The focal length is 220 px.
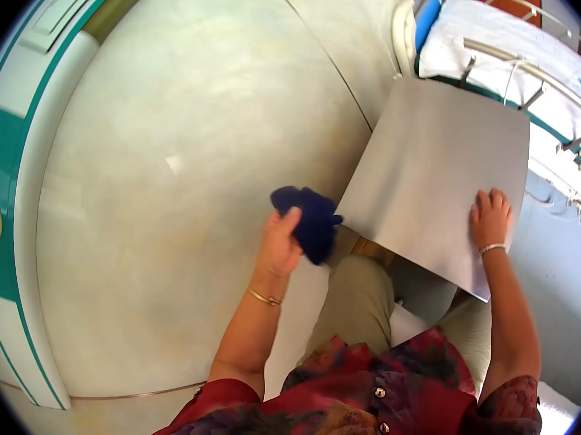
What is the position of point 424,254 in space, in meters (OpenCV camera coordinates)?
(0.574, 0.159, 0.825)

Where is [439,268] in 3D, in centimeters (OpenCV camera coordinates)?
(65.2, 22.2, 80.7)

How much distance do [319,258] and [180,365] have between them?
0.506m

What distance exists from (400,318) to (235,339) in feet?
1.238

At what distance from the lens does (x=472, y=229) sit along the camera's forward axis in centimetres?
30.8

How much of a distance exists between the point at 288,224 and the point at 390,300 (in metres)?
0.332

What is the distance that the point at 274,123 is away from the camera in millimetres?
443

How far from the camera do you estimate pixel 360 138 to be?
0.655 m

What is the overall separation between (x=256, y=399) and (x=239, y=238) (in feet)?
1.106

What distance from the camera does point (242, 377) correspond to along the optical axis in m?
0.257

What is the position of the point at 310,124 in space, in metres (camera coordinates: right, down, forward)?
(0.046, -0.226, 0.505)

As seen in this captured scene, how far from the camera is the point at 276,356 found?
823mm

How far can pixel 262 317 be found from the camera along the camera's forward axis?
1.017 ft

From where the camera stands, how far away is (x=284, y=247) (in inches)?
12.38

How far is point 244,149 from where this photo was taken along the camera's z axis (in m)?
0.429

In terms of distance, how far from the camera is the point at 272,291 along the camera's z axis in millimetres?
319
